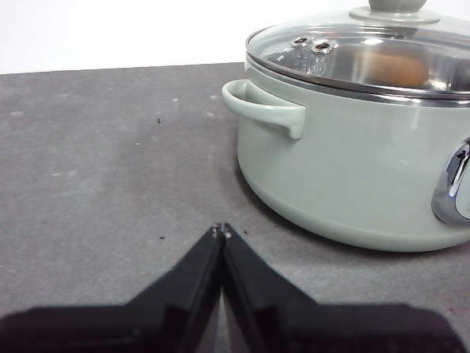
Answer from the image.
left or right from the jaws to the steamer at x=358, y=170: right
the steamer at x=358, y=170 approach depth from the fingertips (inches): 4.3
